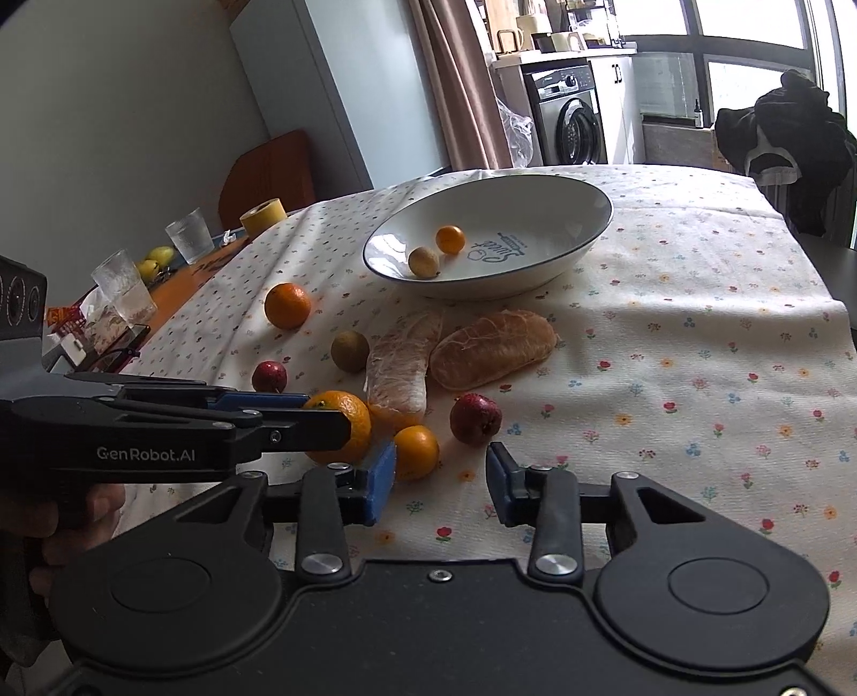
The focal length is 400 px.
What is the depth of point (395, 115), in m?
1.056
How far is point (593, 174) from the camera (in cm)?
44.7
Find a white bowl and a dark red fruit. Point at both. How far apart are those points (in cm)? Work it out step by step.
White bowl: pixel (528, 228), depth ≈ 34.5 cm
Dark red fruit: pixel (474, 416), depth ≈ 18.5 cm
Offset in the image plane ≈ 15.6 cm
Depth offset = 34.5 - 18.5 = 16.0 cm
Straight-line distance = √(offset in the image plane² + depth offset²) = √(15.6² + 16.0²) = 22.3 cm
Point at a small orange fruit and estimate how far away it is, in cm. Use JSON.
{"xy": [287, 303], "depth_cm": 32.1}
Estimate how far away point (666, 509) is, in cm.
7.1
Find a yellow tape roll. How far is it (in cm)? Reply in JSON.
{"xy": [269, 213], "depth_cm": 61.5}
